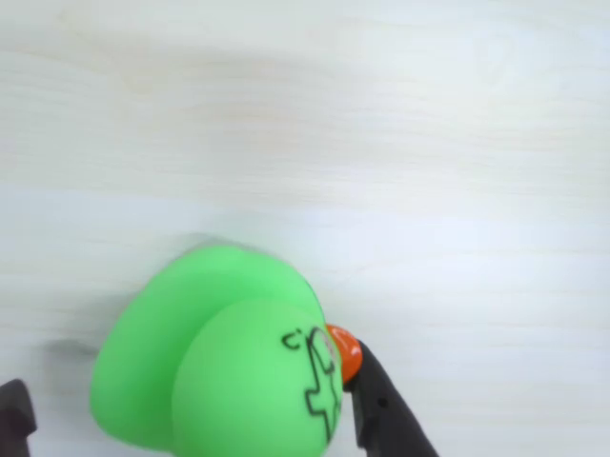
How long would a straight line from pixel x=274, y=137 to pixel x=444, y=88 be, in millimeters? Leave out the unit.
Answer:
73
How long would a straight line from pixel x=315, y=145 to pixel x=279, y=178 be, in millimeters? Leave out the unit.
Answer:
20
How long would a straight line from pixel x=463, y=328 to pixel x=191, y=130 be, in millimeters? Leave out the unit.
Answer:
137
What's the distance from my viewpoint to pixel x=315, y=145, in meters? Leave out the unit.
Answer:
0.135
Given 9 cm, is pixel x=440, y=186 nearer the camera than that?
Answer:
No.
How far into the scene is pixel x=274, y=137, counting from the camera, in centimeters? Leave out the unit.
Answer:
13.3
